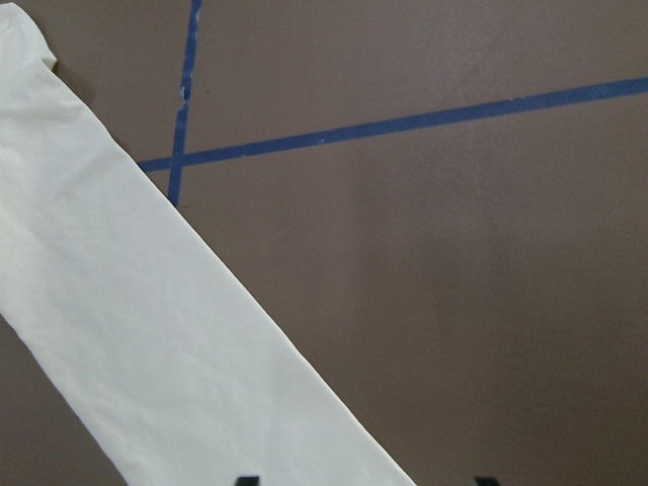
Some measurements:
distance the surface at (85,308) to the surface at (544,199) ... 0.307 meters
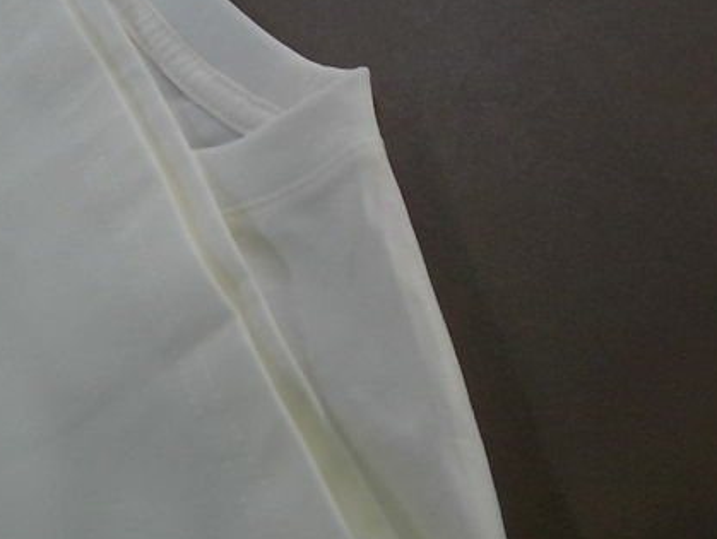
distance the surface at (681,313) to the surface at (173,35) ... 0.158 meters
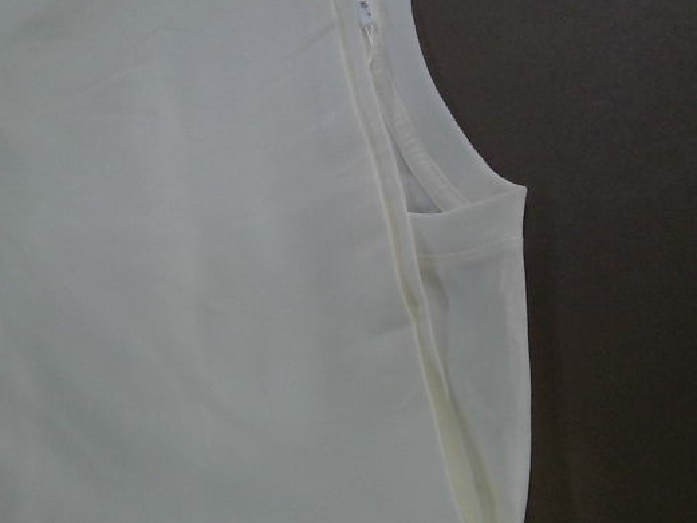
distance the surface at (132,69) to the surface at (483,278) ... 0.264 meters
